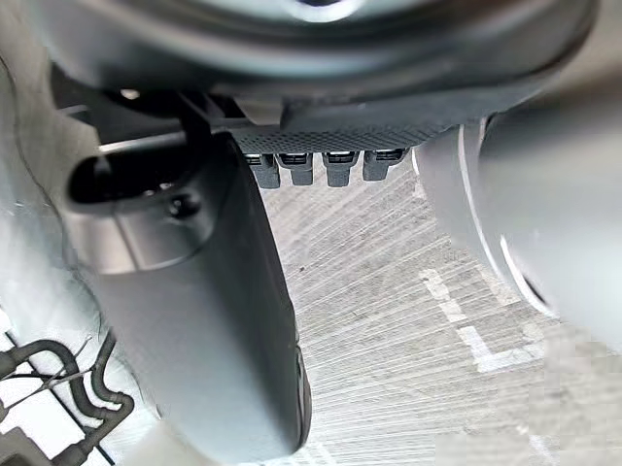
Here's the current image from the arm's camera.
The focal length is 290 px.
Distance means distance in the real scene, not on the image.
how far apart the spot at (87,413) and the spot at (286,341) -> 1244mm.
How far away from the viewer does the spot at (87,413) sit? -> 938mm.
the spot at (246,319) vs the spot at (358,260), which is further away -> The spot at (358,260).
